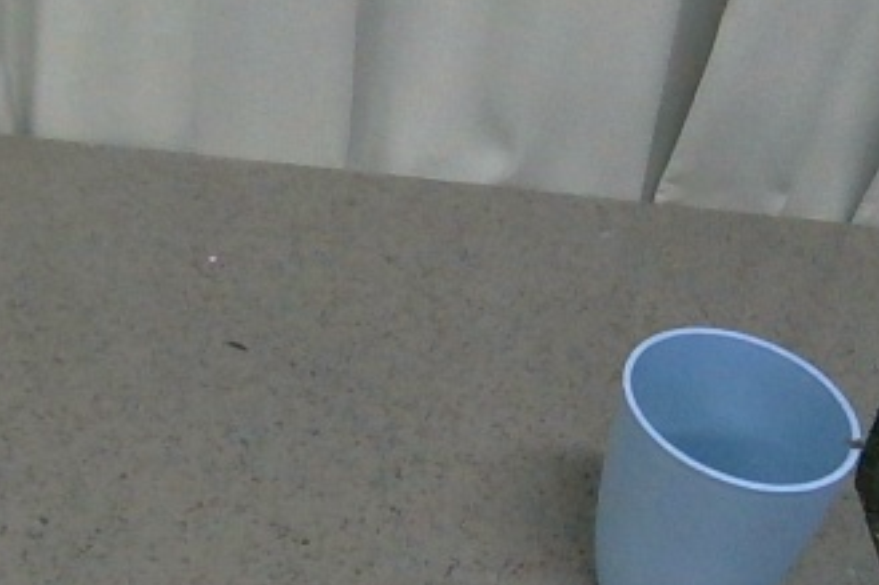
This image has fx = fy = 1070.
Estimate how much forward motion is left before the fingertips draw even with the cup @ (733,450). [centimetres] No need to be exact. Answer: 23
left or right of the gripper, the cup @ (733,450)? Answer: right
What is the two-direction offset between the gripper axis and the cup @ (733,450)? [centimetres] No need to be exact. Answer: 15 to the right / 20 down
